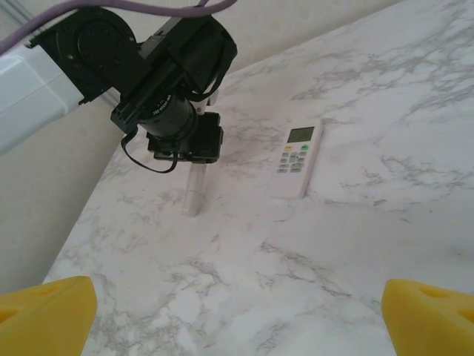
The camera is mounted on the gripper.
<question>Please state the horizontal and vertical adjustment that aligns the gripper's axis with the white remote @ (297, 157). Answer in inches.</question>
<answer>right: 3.1 and down: 2.6</answer>
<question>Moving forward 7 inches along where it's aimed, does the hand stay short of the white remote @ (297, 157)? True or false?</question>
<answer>true</answer>
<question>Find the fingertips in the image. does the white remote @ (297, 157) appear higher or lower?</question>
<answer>higher</answer>
